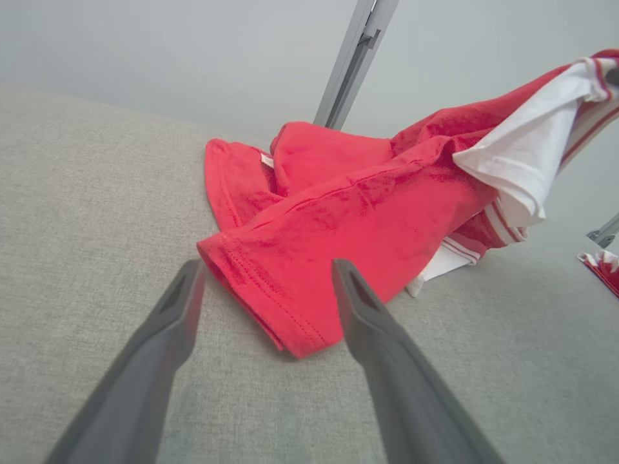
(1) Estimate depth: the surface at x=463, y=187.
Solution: 0.278 meters
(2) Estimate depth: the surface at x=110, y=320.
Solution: 0.148 meters
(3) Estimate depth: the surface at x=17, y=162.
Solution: 0.208 meters
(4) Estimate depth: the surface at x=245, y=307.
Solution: 0.176 meters
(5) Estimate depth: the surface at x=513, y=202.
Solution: 0.258 meters
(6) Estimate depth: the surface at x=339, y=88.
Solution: 0.687 meters
